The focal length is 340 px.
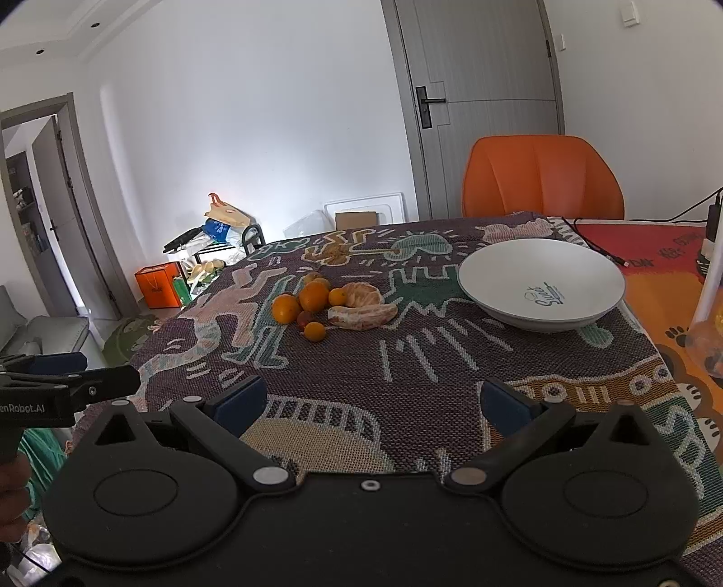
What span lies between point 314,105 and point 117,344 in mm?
2252

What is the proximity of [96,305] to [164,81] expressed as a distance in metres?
2.189

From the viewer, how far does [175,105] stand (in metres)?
1.753

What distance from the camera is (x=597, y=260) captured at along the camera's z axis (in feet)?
1.213

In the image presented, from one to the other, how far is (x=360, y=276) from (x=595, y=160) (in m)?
0.773

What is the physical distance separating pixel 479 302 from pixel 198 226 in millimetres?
2380

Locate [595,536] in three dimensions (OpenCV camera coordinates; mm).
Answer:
(35, 37, 33)

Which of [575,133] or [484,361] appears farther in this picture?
[575,133]

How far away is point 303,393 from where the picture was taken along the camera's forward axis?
319 millimetres

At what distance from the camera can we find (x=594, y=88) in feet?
3.332

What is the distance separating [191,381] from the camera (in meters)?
0.357

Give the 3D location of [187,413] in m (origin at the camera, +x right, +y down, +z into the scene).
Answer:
(-0.049, 0.031, 0.076)

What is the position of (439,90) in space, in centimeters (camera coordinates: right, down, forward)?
(36.8, -110.8, 153.2)

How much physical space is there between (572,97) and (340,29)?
1288 millimetres

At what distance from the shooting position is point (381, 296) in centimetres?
44.0

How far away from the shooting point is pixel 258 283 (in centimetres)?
58.2

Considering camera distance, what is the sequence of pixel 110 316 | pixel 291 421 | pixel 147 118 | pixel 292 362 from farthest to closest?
pixel 110 316, pixel 147 118, pixel 292 362, pixel 291 421

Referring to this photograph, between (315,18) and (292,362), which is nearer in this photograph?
(292,362)

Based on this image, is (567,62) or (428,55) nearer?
(567,62)

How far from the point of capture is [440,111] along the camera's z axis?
1.592 meters

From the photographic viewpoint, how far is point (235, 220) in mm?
1959

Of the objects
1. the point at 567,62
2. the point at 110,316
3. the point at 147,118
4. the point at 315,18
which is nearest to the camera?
the point at 567,62

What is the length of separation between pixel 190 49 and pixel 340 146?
4.309ft
